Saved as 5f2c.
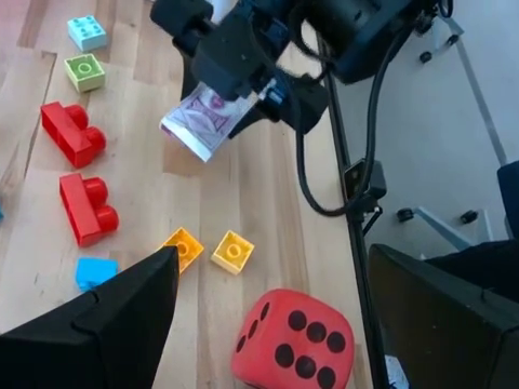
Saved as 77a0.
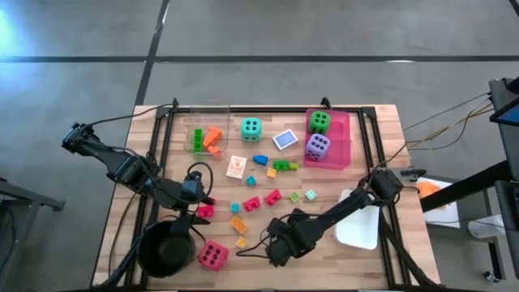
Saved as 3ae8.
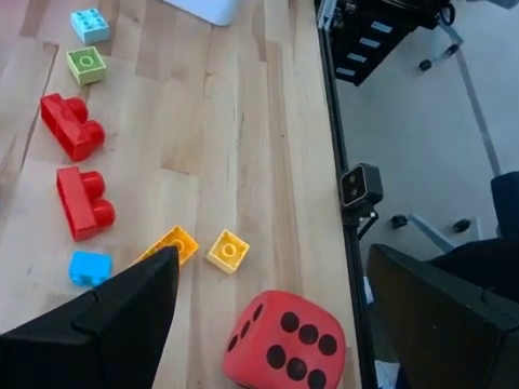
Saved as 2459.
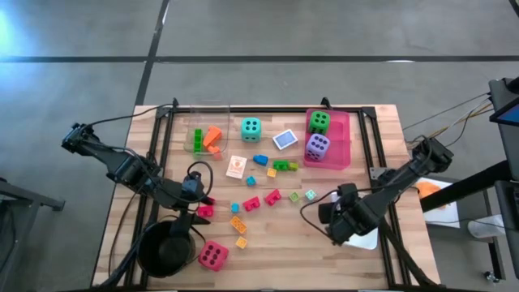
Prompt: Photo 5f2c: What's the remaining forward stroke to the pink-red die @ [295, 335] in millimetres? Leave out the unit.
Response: 129

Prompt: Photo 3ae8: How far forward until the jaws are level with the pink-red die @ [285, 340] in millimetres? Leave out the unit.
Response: 127

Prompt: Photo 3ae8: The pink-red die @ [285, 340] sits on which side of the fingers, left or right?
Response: right

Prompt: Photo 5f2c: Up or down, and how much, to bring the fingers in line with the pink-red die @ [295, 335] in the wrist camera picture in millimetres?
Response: down by 144

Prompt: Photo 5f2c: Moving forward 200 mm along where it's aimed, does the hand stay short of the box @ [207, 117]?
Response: Yes.

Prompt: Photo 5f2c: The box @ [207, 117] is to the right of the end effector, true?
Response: No.

